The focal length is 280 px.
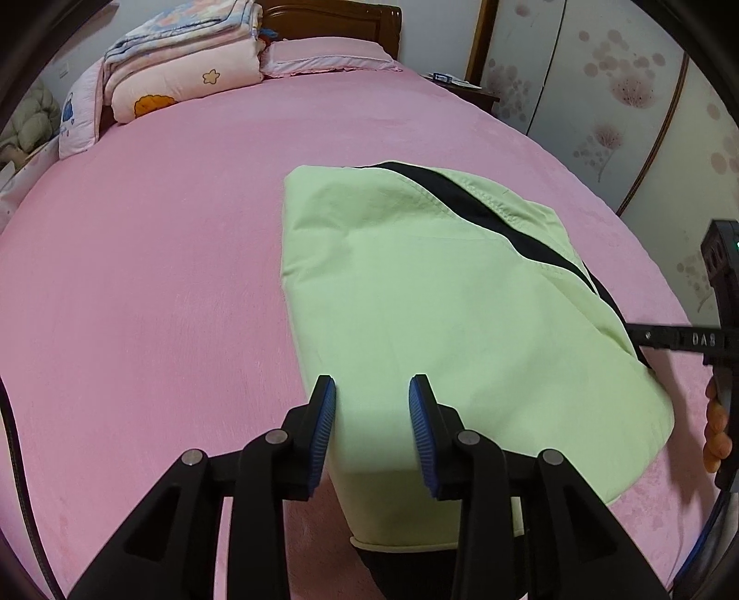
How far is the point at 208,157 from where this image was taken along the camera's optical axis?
35.1 cm

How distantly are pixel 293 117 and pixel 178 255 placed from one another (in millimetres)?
426

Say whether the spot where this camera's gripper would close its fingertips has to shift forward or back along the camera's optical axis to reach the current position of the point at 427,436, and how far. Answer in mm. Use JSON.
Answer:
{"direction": "back", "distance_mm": 49}

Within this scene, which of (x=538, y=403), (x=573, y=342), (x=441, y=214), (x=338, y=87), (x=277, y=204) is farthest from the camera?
(x=338, y=87)

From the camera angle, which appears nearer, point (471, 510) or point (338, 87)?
point (471, 510)

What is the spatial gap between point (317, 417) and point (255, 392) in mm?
95

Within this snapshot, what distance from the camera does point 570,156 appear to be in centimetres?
94.6

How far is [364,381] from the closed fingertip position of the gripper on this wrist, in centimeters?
0.3

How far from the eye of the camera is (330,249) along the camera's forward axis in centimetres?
18.4

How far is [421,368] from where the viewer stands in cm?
13.9

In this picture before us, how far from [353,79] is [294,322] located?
1.069 metres

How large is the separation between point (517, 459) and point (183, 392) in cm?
19.1

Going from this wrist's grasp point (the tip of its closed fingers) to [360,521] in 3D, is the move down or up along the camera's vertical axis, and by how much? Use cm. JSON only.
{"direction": "down", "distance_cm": 5.8}

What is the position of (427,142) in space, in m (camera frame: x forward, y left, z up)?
(0.425, -0.104, 0.297)

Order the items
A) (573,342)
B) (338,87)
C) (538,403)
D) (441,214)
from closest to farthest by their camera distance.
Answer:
(538,403)
(573,342)
(441,214)
(338,87)

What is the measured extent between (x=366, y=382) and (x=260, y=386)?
0.260ft

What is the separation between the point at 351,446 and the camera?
11.2cm

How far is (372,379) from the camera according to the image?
0.132m

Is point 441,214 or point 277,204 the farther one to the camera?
point 277,204

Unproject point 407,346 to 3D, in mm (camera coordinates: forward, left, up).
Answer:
(145, -20, -18)

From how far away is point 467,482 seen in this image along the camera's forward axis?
0.063 metres

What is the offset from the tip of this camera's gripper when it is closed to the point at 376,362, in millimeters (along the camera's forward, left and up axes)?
(8, -5, 11)

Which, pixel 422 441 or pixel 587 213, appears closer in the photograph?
pixel 422 441

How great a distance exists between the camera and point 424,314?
158mm

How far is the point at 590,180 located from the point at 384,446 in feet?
4.648

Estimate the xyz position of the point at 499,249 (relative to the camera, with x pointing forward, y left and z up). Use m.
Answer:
(0.198, -0.100, 0.049)

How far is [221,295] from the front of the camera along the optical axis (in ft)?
0.674
